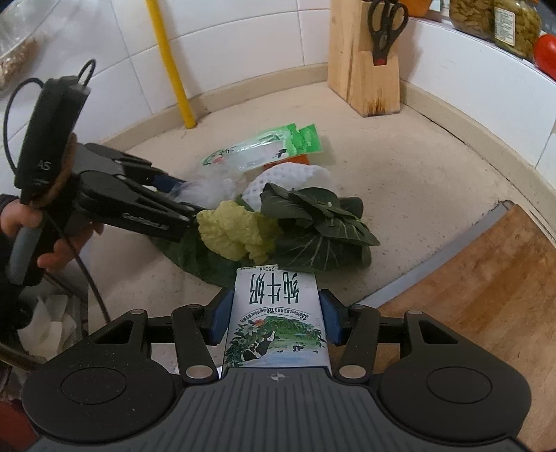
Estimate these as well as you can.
<question>Along the viewing direction, how far away is the point at (268, 84)? Measure in inches.</question>
<answer>18.1</answer>
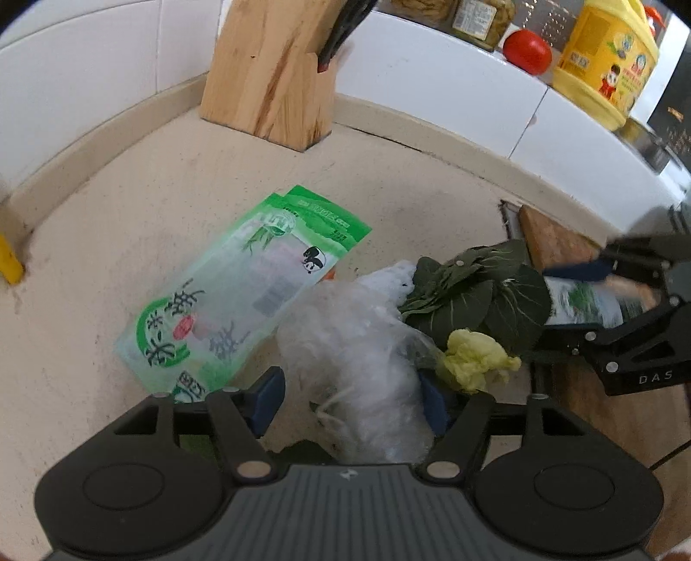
<question>Along the viewing direction, how far away is the point at (332, 199)? Measure in inches.</question>
<answer>11.2</answer>
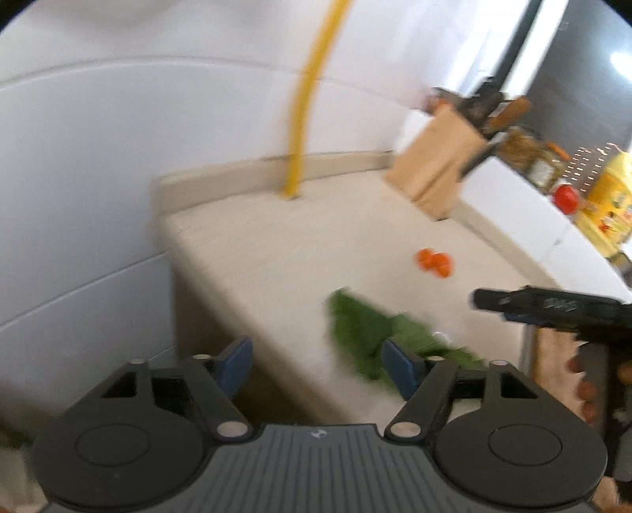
<question>Along the viewing direction, how far away is the point at (245, 32)? Measure in inches.</question>
<answer>8.5</answer>
